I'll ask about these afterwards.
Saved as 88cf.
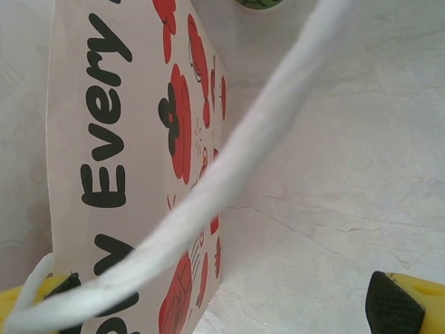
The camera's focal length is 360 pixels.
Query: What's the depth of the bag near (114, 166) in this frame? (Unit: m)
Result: ~0.107 m
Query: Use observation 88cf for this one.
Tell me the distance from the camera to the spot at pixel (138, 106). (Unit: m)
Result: ~0.122 m
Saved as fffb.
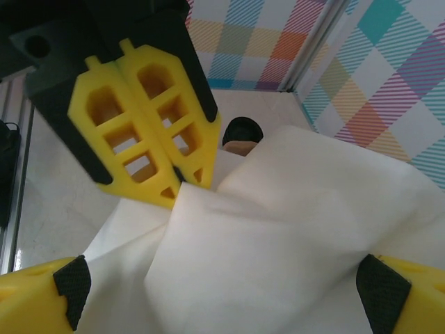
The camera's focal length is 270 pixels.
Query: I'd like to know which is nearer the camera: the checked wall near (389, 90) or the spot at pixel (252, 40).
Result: the checked wall near (389, 90)
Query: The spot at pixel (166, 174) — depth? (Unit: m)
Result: ~0.099 m
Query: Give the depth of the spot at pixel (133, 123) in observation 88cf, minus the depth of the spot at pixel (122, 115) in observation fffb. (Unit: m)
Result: 0.031 m
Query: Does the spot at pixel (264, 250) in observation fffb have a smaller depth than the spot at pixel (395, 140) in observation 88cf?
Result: yes
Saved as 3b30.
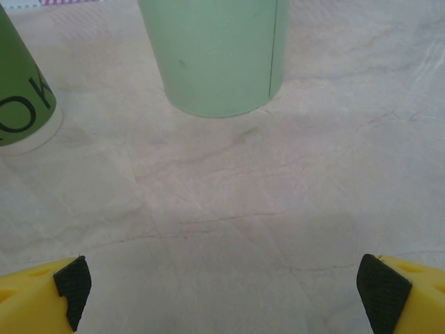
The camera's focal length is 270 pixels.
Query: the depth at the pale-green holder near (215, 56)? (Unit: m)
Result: ~0.173 m
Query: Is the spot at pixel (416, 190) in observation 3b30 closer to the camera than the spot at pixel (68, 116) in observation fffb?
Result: no
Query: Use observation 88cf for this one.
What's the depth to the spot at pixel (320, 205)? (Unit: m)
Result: ~0.333 m
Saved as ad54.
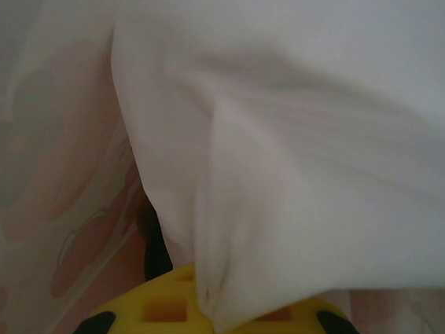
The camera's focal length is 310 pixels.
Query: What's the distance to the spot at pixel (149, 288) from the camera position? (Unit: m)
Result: ~0.072 m
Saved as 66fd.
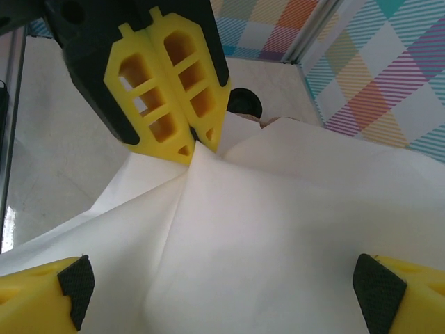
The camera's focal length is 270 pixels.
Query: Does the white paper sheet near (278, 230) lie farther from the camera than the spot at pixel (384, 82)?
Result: no
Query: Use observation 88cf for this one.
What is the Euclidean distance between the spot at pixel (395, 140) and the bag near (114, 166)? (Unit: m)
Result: ~0.291 m
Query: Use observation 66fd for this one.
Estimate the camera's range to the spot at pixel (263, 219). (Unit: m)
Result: ~0.113 m
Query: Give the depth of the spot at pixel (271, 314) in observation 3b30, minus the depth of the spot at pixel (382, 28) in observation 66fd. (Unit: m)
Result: -0.474 m
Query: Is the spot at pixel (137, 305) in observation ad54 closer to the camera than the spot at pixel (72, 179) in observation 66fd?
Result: yes
